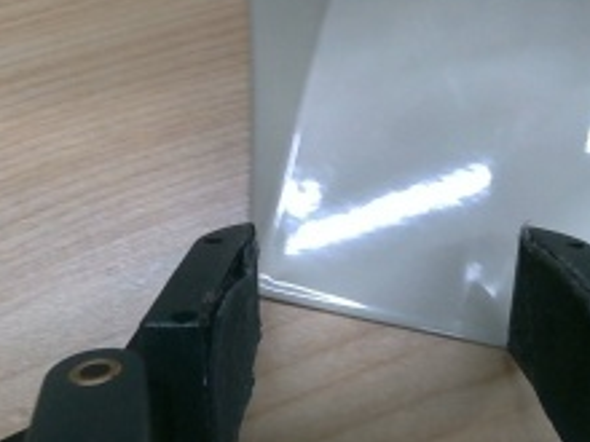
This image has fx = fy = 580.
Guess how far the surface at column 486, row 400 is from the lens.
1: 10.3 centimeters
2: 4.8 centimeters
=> 1
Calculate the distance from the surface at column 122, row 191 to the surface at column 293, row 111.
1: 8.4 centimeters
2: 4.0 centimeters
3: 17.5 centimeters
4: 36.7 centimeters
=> 2
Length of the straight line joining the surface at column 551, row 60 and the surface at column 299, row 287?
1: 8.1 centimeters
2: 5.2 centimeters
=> 1
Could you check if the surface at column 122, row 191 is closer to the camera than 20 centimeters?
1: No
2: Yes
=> 2
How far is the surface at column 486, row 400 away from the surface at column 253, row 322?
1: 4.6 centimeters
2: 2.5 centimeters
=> 1
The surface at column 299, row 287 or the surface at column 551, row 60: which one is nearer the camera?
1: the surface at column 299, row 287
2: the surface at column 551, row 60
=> 1
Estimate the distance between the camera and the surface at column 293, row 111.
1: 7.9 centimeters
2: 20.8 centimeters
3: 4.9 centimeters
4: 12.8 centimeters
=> 4
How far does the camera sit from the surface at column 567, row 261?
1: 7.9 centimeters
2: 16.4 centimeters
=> 1
